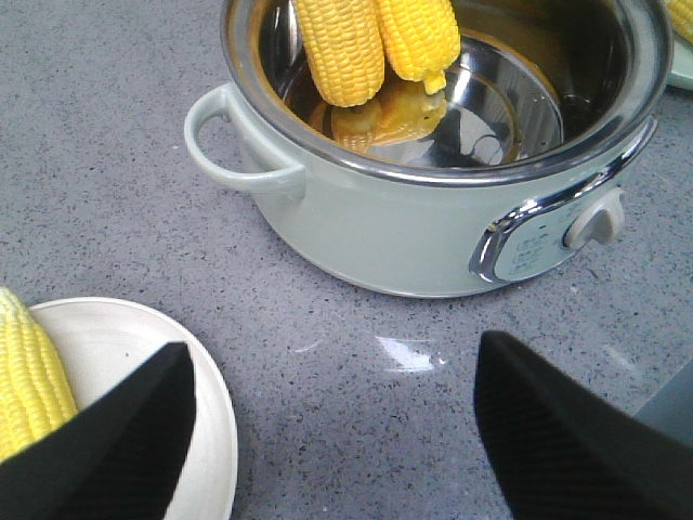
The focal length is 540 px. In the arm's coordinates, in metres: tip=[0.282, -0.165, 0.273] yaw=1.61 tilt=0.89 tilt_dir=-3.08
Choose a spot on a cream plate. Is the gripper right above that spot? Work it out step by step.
Cream plate: pixel (104, 336)
Where the gripper would land: (337, 474)
Error right in the image: about -0.142 m
Error up in the image: about 0.078 m
Image right, in the arm's axes = (cos(yaw), sin(yaw)) = (cos(1.61), sin(1.61)) = (-0.039, 0.999)
Image up, in the arm's axes = (-sin(yaw), cos(yaw)) = (-0.999, -0.039)
Move = error right * image right + error up * image up = -0.142 * (-0.039, 0.999) + 0.078 * (-0.999, -0.039) = (-0.072, -0.145) m
New position = tip + move = (0.282, -0.165) + (-0.072, -0.145) = (0.210, -0.310) m
Distance to move = sqrt((-0.072)^2 + (-0.145)^2) = 0.162 m
Lined up (within 0.02 m)? 0.162 >= 0.02, so no
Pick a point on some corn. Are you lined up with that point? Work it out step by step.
Corn: pixel (419, 31)
Where the gripper would land: (337, 474)
Error right in the image: about 0.052 m
Error up in the image: about 0.241 m
Image right, in the arm's axes = (cos(yaw), sin(yaw)) = (cos(1.61), sin(1.61)) = (-0.039, 0.999)
Image up, in the arm's axes = (-sin(yaw), cos(yaw)) = (-0.999, -0.039)
Move = error right * image right + error up * image up = 0.052 * (-0.039, 0.999) + 0.241 * (-0.999, -0.039) = (-0.243, 0.043) m
New position = tip + move = (0.282, -0.165) + (-0.243, 0.043) = (0.039, -0.122) m
Distance to move = sqrt((-0.243)^2 + 0.043^2) = 0.247 m
Lined up (within 0.02 m)? 0.247 >= 0.02, so no
